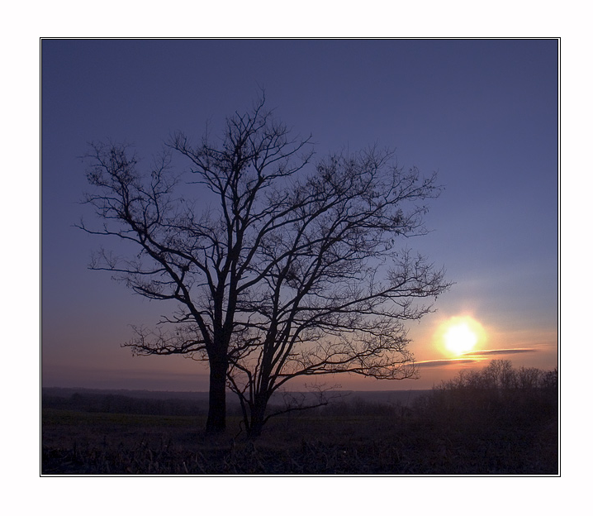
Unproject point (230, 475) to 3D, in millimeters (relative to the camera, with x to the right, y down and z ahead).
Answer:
(-1033, 3380, 8011)

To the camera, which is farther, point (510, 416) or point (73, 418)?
point (73, 418)

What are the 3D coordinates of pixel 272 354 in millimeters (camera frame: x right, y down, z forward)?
(-693, 2736, 14657)

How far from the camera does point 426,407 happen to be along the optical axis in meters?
14.9

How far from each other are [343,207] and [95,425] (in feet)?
32.5

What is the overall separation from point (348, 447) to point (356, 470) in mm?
1646

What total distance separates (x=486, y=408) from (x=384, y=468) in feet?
20.1

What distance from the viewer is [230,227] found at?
15.6 m

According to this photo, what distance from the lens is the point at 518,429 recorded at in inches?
486

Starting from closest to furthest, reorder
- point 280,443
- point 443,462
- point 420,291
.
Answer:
1. point 443,462
2. point 280,443
3. point 420,291

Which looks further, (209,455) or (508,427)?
(508,427)

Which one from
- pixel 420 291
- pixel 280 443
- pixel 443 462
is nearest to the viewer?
pixel 443 462

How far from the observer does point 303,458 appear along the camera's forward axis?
33.2ft

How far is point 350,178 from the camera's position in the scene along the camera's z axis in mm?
15384

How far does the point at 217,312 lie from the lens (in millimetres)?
15137

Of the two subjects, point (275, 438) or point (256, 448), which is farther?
point (275, 438)

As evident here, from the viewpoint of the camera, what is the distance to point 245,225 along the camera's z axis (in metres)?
15.6

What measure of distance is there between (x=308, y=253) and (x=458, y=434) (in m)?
6.36

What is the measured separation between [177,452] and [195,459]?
2.70ft

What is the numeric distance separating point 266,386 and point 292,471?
550cm

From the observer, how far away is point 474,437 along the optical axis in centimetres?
1158

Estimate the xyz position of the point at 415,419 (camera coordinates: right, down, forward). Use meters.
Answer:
(3.28, 4.44, 14.14)

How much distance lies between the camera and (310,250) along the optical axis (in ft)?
50.2
